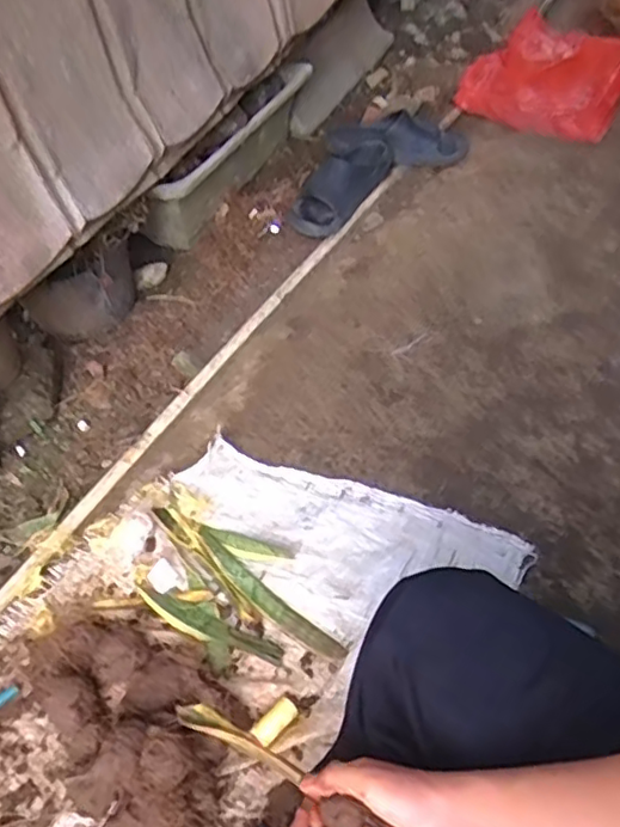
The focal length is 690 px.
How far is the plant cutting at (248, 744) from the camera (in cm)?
58.3
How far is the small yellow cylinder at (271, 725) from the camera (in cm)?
74.3
